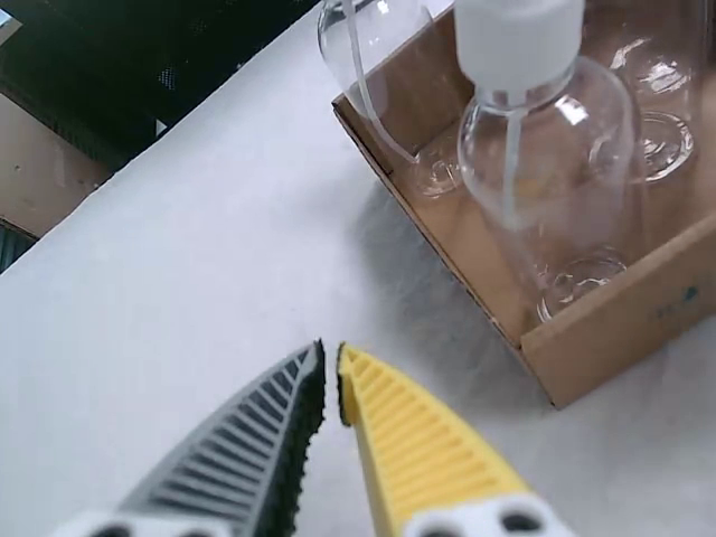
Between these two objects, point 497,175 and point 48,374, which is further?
point 48,374

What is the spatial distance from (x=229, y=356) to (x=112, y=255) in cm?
12.5

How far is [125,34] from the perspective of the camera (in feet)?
1.446

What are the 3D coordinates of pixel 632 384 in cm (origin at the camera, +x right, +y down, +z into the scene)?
(8.4, 3.6, 15.0)

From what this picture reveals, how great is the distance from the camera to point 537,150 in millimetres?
99

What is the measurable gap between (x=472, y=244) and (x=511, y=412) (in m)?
0.063

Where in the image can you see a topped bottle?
(549, 144)

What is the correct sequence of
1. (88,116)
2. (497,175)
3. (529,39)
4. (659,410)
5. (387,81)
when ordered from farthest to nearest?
(88,116) > (387,81) > (659,410) > (497,175) > (529,39)

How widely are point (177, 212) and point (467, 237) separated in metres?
0.173

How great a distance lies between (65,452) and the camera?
0.244 meters

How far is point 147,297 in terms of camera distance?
0.271 meters

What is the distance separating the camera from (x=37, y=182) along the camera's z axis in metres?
0.643

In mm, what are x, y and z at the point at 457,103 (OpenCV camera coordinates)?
(45, -65, 208)

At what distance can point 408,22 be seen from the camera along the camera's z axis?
16.1 cm

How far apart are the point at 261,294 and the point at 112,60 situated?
1.099ft

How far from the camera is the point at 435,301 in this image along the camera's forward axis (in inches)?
7.52

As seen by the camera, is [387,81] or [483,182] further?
[387,81]

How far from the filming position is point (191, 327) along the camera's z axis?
0.244 m
